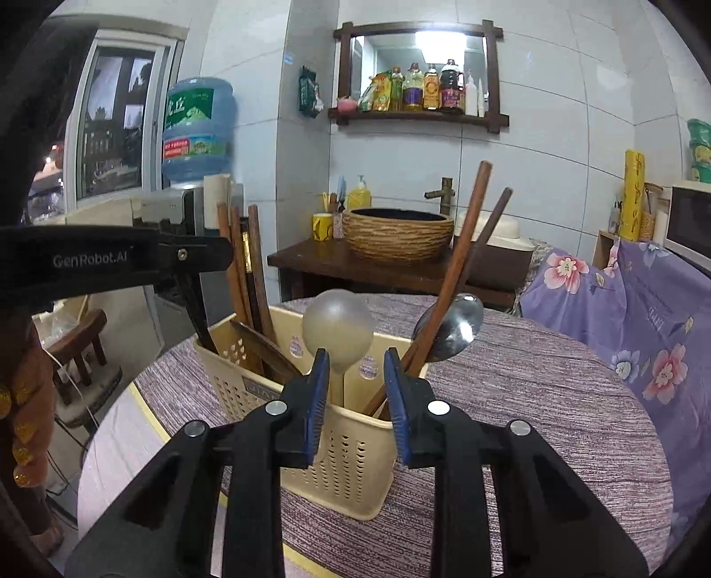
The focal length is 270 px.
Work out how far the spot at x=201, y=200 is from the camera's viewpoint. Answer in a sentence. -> The camera is 28.8 inches from the spot at x=201, y=200.
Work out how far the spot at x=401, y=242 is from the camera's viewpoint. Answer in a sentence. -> The camera is 30.0 inches from the spot at x=401, y=242.
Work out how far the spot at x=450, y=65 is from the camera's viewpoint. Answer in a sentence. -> The camera is 29.8 inches from the spot at x=450, y=65.
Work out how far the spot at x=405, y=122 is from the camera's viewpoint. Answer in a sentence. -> The camera is 39.3 inches from the spot at x=405, y=122.
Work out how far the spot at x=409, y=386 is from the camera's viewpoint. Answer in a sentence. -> The camera is 3.7 inches from the spot at x=409, y=386.
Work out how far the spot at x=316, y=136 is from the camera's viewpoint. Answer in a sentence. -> The camera is 40.3 inches from the spot at x=316, y=136.
